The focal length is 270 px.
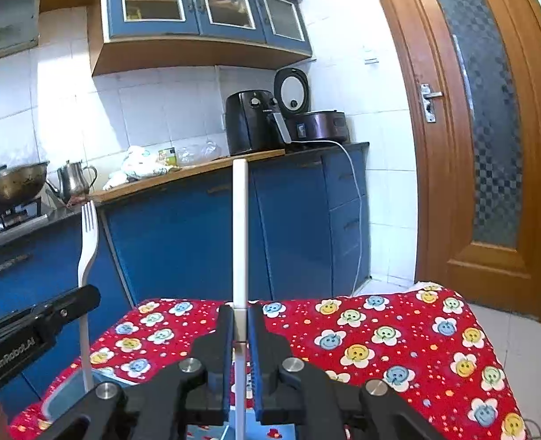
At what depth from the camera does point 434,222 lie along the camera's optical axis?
45.33 inches

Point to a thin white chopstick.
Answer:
(239, 228)

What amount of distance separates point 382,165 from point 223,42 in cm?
95.3

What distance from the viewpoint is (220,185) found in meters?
0.764

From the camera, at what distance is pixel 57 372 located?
1.486ft

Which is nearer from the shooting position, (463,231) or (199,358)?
(199,358)

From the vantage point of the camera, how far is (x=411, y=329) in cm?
30.1

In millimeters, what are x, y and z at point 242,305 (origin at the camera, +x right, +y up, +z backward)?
(-12, -38, -115)

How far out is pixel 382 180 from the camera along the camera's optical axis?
1331mm

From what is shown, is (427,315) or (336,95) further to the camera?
(336,95)

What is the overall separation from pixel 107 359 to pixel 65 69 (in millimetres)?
1141

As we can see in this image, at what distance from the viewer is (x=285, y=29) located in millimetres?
1175

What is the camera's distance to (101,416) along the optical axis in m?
0.046

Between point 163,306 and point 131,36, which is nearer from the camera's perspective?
point 163,306

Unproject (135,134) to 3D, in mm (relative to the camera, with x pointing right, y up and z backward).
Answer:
(-568, 380, -1031)

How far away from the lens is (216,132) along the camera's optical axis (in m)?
1.306

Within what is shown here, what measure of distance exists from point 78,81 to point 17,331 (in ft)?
3.890

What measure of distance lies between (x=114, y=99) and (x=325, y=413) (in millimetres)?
1248
